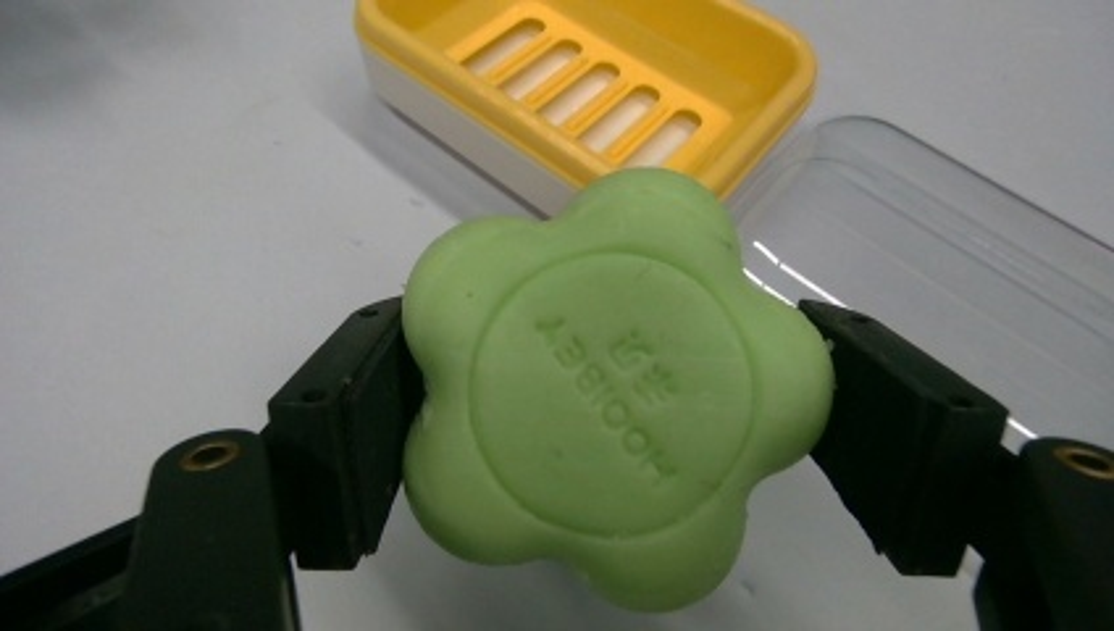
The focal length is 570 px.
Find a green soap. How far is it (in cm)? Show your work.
Pixel: (629, 374)
Endpoints: (429, 389), (831, 389)
Size in pixels = 831 - 429 = 402 px
Physical size ≈ 5.4 cm
Distance = focal length * physical size / size in pixels = 570 * 5.4 / 402 = 7.7 cm
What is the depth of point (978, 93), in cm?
22.6
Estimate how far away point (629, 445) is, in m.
0.072
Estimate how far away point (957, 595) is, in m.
0.138
